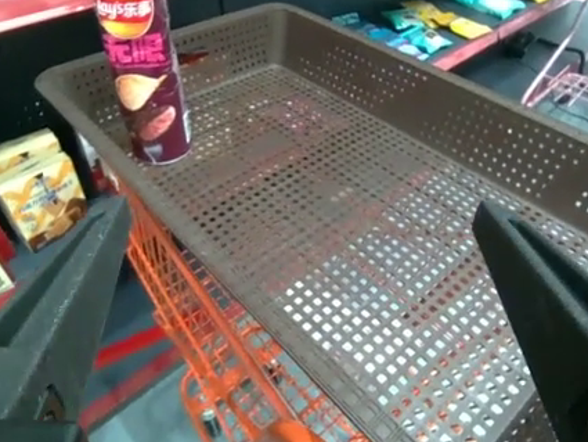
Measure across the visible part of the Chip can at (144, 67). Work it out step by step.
Real span ≈ 5.9 cm
Edges: (112, 72), (178, 62)
Apparent span = √((178 - 112)² + (72 - 62)²) = 67 px
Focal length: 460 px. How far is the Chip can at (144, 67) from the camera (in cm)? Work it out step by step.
Depth = focal length · real span / apparent span = 460 · 5.9 / 67 = 40.5 cm
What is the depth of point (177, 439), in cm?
104.0
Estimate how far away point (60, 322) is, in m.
0.081
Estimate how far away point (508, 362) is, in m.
0.335
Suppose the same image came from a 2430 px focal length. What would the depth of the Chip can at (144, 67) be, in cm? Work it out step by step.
Depth = focal length · real span / apparent span = 2430 · 5.9 / 67 = 214.0 cm
